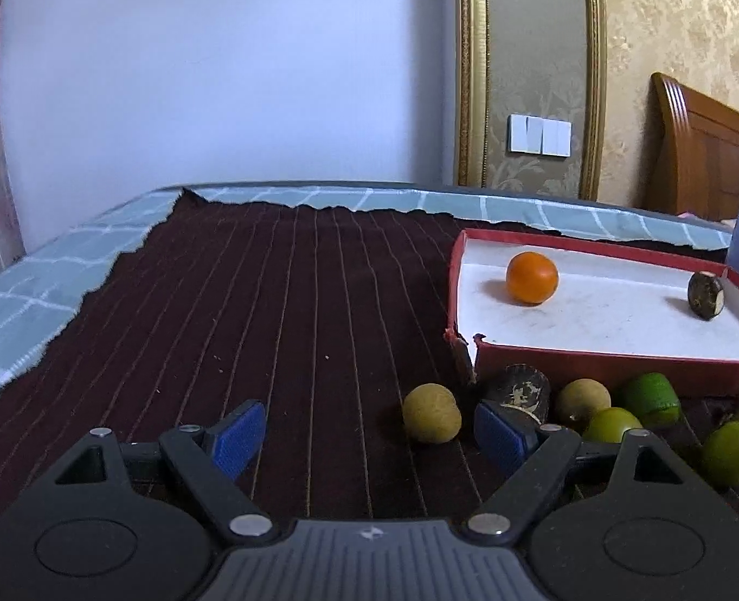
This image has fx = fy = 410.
<question>Please tell me the depth of pixel x=444, y=421 as seen from the camera. Measure in centimetres. Round it.</question>
<answer>18</answer>
<question>Checking: how far is pixel x=685, y=345 from my camera right now, in centimetres? Round it.</question>
<answer>24</answer>
<question>How far is pixel x=193, y=245 from where the picture was taken, in centimetres? Round it.</question>
<answer>42</answer>
<question>Distance of pixel x=643, y=304 from the lens, in centimetres? Round it.</question>
<answer>30</answer>
<question>How distant is pixel x=193, y=245 from pixel x=643, y=304, in centimetres? Round it.</question>
<answer>46</answer>
<question>What's the camera depth reading for pixel x=185, y=465, in centimetres? Round it.</question>
<answer>8</answer>
<question>I'm wondering how far pixel x=575, y=40 is from pixel x=685, y=345. Measure in centimetres. Round it.</question>
<answer>88</answer>
